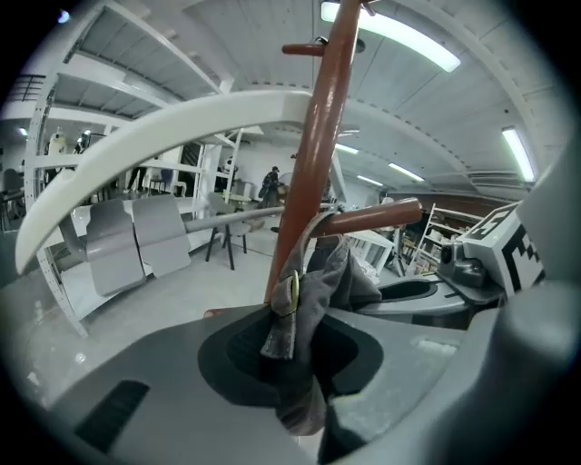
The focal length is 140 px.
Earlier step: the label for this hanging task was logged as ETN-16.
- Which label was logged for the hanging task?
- The label logged for the hanging task was ETN-16.
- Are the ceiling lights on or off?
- The ceiling lights are on.
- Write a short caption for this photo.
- Grey fabric by a brown post in a workshop
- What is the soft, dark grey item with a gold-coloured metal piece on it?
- It is a piece of grey fabric, possibly a garment or a bag.
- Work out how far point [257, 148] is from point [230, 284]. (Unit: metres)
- About 5.08m.
